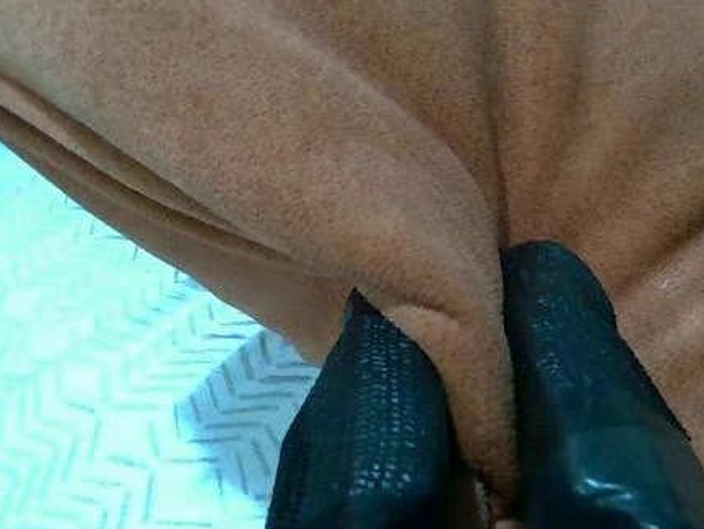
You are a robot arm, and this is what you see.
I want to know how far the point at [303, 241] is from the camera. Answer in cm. 6.9 cm.
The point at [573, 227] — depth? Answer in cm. 9.8 cm.
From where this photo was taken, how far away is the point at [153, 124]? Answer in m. 0.075 m.
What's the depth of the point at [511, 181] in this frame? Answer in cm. 9.6 cm.
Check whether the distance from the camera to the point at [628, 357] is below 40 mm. Nope.
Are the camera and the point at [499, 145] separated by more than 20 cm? Nope.
